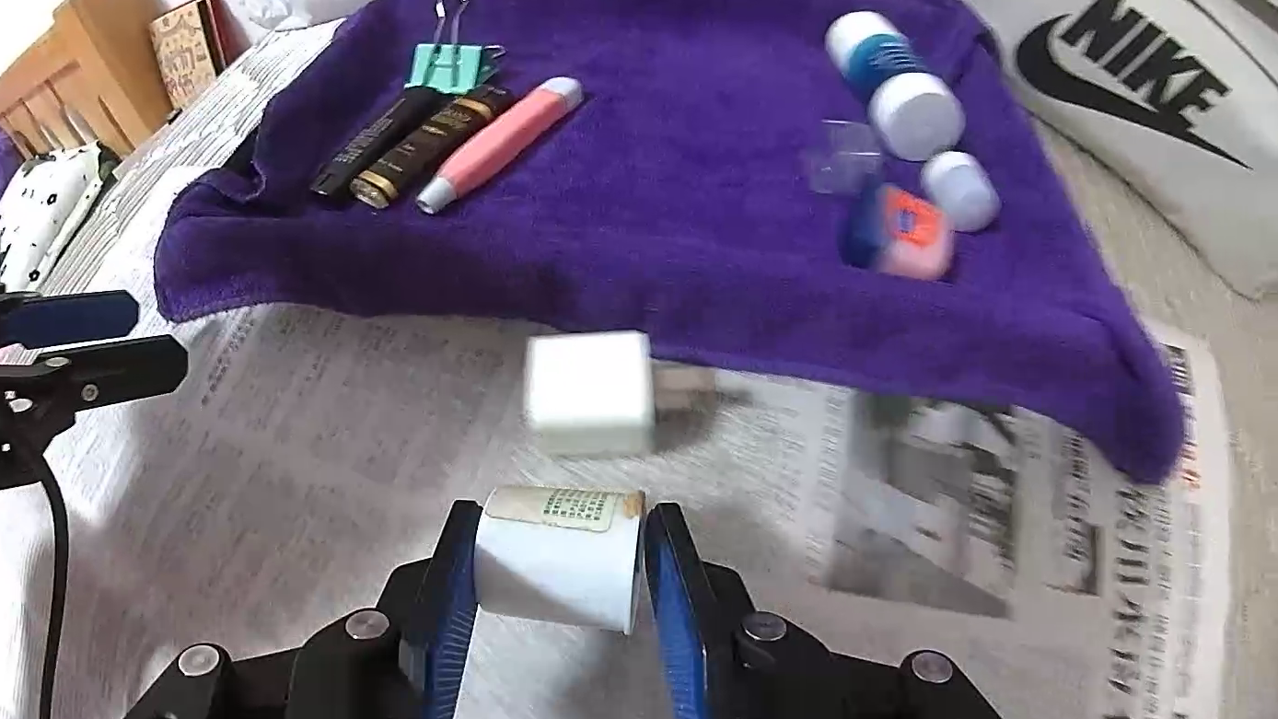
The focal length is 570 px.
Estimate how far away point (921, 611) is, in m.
0.115
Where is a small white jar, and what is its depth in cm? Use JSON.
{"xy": [557, 551], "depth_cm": 10.3}
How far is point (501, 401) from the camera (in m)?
0.165
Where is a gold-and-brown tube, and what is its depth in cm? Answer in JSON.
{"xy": [431, 138], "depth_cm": 21.6}
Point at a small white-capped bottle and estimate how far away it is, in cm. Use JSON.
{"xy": [961, 191], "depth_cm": 15.5}
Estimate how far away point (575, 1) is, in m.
0.257
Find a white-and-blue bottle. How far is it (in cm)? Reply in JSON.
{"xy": [889, 84], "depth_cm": 17.1}
